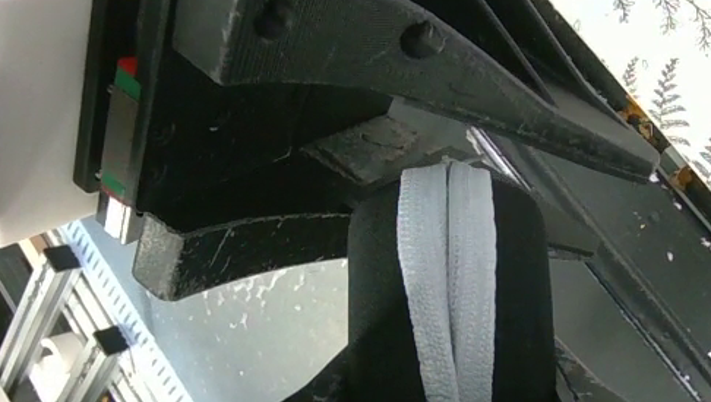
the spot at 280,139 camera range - 16 centimeters
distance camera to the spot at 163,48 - 12 centimeters
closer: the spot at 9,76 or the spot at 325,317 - the spot at 9,76
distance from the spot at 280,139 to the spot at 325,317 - 34 centimeters
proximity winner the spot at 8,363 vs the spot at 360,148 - the spot at 360,148
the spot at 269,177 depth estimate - 16 centimeters
